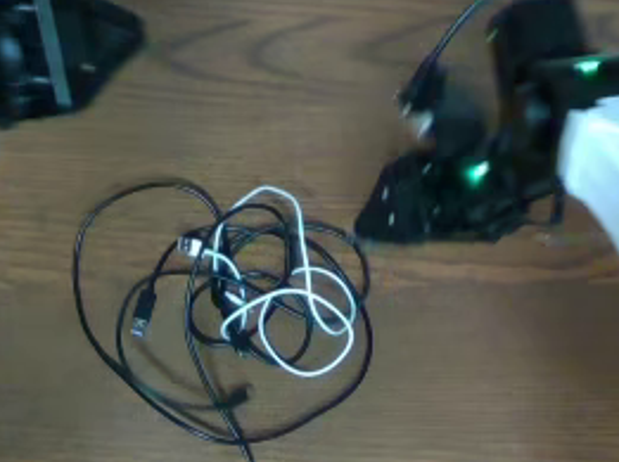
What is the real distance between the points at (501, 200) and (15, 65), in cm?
40.6
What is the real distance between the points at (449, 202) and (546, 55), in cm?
12.6
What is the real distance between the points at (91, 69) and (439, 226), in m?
0.343
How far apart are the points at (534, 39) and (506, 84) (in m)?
0.038
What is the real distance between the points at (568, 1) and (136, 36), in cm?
32.6
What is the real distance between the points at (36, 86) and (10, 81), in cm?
1.3
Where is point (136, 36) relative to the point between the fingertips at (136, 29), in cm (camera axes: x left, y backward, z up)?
0.0, 0.8, -0.6
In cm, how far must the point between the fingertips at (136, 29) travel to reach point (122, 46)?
2.3
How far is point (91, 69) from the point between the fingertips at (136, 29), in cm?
5.1
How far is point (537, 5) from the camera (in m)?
0.723
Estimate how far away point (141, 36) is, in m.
0.581
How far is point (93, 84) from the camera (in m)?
0.544
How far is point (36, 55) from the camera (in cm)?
49.6
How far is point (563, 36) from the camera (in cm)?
71.9
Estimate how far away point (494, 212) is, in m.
0.783
